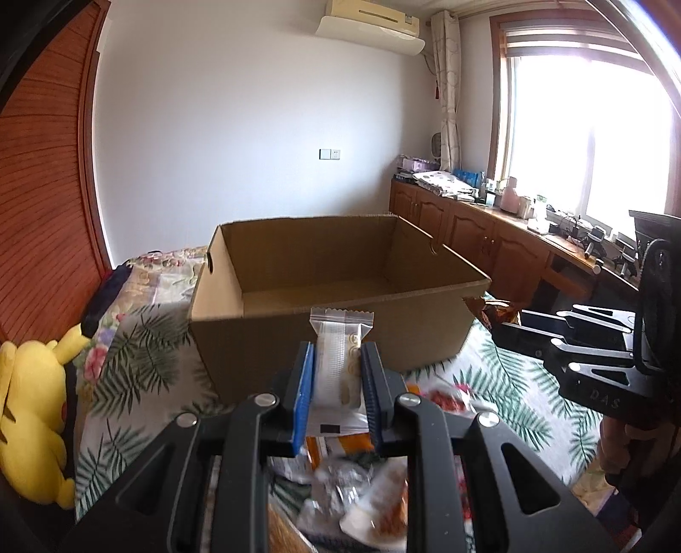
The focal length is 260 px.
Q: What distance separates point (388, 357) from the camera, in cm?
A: 26.6
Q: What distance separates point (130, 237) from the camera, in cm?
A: 151.7
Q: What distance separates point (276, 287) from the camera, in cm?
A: 43.6
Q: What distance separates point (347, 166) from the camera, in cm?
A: 191.1
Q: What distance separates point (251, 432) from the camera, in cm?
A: 6.3
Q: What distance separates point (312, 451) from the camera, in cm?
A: 19.1
